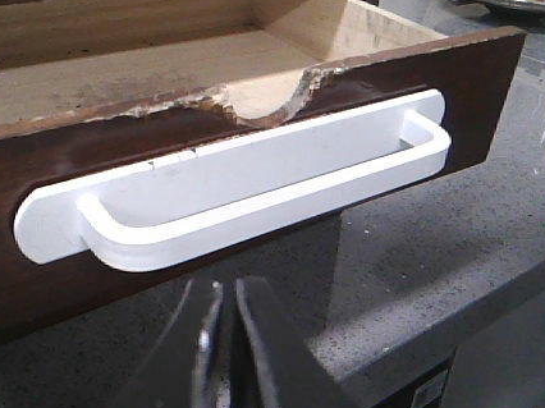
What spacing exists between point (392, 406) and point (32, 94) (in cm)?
32.6

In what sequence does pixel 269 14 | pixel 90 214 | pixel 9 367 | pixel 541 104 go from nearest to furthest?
pixel 90 214 < pixel 9 367 < pixel 269 14 < pixel 541 104

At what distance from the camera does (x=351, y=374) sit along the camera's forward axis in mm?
385

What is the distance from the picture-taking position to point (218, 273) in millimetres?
444

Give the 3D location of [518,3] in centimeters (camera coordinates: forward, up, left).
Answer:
(103.8, 32.8, -40.0)

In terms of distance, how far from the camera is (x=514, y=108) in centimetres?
73.4

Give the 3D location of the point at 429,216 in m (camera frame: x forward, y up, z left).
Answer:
(0.527, -0.010, -0.127)

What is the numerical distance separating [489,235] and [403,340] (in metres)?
0.148

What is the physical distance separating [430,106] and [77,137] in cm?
17.0

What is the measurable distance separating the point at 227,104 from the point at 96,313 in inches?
8.58

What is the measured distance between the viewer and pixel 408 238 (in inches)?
19.63

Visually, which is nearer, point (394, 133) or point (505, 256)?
point (394, 133)

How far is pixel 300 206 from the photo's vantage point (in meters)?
0.237

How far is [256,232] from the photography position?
0.229m

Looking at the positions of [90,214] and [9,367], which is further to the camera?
[9,367]

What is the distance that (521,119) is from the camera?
0.708m

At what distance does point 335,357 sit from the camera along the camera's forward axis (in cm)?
39.1

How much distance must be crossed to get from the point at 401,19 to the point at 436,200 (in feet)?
0.674

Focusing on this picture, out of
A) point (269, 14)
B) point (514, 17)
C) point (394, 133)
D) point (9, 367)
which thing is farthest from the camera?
point (514, 17)

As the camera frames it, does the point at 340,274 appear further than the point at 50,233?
Yes

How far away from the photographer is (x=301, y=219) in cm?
24.2

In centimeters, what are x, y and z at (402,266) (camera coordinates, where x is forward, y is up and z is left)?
(47.0, -4.4, -9.3)

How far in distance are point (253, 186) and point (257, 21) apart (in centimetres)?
27.8
